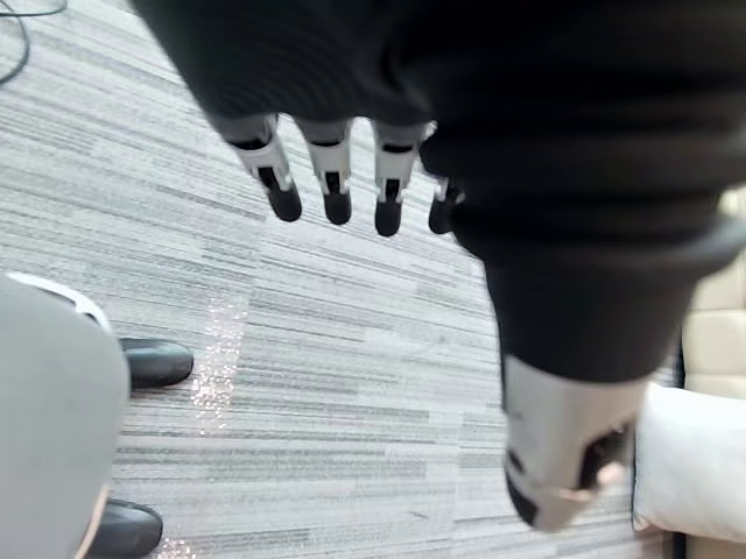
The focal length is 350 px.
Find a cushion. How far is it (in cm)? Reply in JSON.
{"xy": [690, 488], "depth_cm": 83.9}
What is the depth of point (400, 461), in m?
0.657
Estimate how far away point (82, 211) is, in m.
0.501
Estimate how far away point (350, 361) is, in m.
0.636
